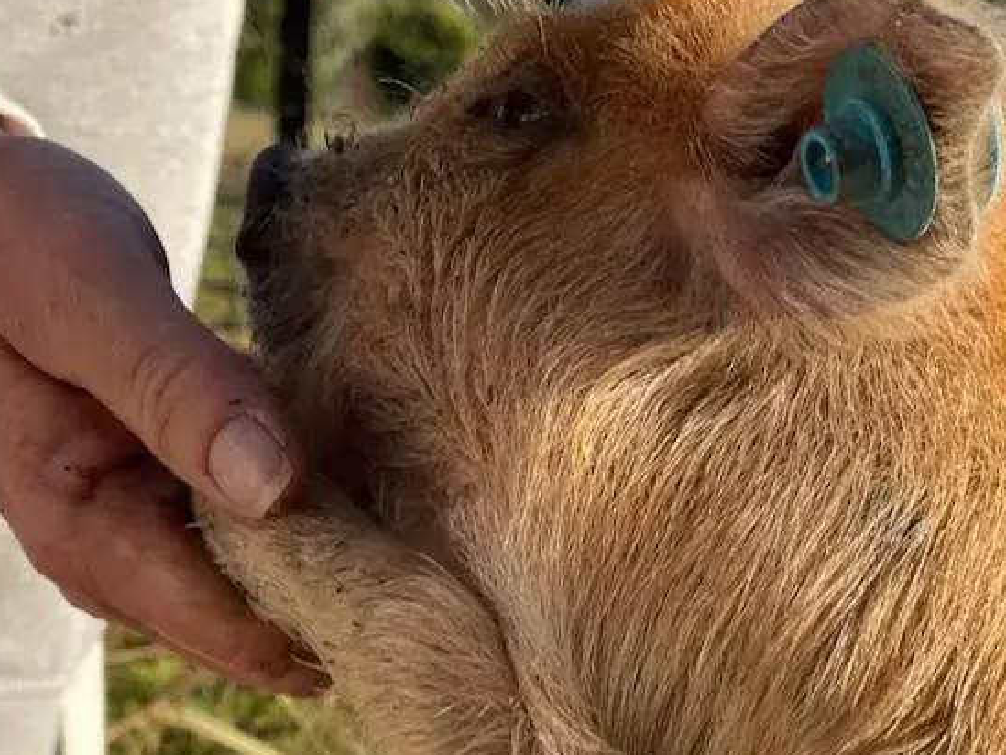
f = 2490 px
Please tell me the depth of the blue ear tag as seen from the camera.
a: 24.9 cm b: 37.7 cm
b
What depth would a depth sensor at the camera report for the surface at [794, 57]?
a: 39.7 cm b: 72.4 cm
a
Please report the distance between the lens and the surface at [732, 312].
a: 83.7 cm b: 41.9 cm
b
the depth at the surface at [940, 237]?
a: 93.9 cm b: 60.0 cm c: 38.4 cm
c
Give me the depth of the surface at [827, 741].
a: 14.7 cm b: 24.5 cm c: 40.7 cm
c
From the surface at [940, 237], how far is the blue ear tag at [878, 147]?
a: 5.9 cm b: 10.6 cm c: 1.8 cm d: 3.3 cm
c
